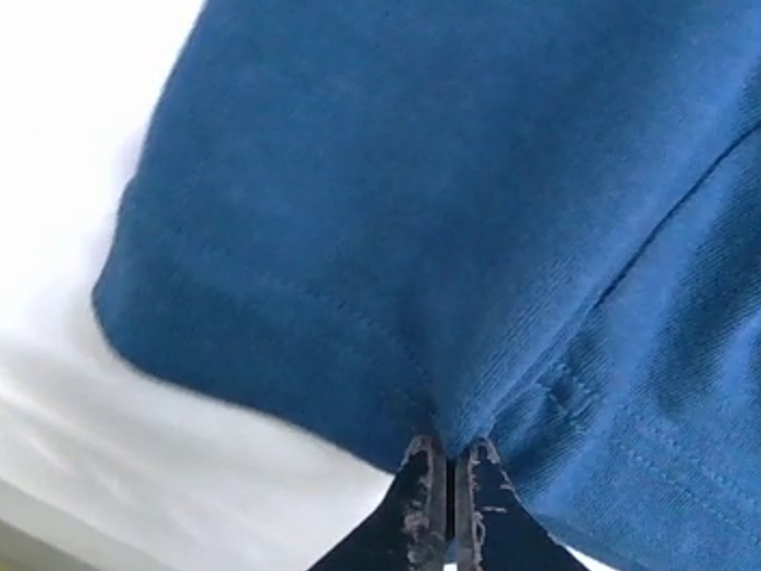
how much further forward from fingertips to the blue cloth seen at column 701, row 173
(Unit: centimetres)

About 3.3 centimeters.

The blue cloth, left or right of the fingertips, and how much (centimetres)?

Right: 4.4 centimeters.

